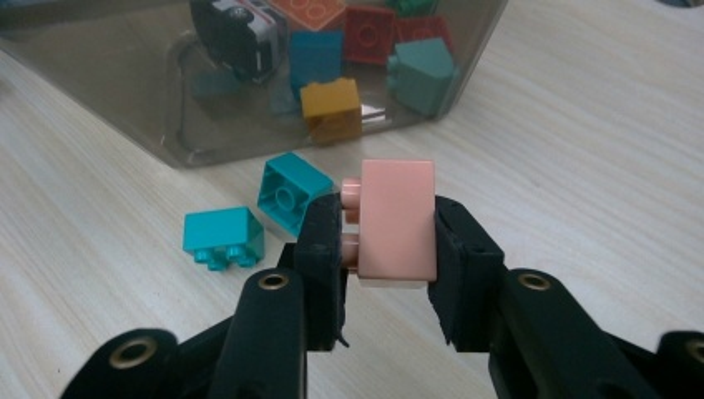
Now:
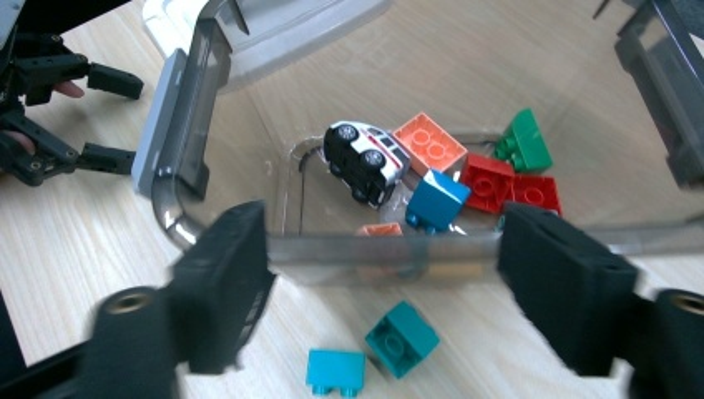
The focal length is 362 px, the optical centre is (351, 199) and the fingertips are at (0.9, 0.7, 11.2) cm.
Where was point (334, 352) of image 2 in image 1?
[213, 211]
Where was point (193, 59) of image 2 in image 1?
out of view
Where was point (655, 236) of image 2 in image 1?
out of view
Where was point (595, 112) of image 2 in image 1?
out of view
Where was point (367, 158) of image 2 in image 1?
[231, 14]
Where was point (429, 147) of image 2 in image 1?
[308, 9]
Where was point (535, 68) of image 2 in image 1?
out of view
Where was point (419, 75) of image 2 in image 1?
out of view
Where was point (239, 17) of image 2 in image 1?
out of view
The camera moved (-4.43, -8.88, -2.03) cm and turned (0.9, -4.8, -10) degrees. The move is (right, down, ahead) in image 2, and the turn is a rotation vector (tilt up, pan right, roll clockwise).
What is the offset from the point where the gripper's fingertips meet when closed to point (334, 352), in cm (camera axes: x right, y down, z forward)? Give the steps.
Same point in image 1: (213, 211)
Lens distortion: small
Without the rotation = (213, 211) rotated by (-0.9, 4.8, 10) degrees = (246, 195)
Shift in y = 195 − 352 = -157 px
Pixels from centre = 195 − 199 = -4 px
Depth = (focal length × move down − pixels from centre × move ahead) ÷ shift = (362 × (-8.88) − (-4) × (-2.03)) ÷ (-157) = (-3214.56 − 8.12) ÷ (-157) = -3222.68 ÷ (-157) = 20.5 cm
Right of the camera = (x − centre x) × depth ÷ focal length = (334 − 351) × 20.5 ÷ 362 = -1.0 cm
Down from the camera = (y − centre y) × depth ÷ focal length = (352 − 199) × 20.5 ÷ 362 = 8.7 cm
Offset = (right, down, depth) − fingertips = (-1.0, 8.7, 20.5) − (0.9, 0.7, 11.2) = (-1.9, 8.0, 9.3) cm
Between the fingers? no
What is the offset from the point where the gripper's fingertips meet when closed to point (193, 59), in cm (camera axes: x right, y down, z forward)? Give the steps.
Same point in image 1: out of view, so can't triangulate
Depth ≈ 18.0 cm
Right of the camera = (x − centre x) × depth ÷ focal length = (193 − 351) × 18.0 ÷ 362 = -7.9 cm
Down from the camera = (y − centre y) × depth ÷ focal length = (59 − 199) × 18.0 ÷ 362 = -7.0 cm
Offset = (right, down, depth) − fingertips = (-7.9, -7.0, 18.0) − (0.9, 0.7, 11.2) = (-8.8, -7.7, 6.8) cm
Between the fingers? no
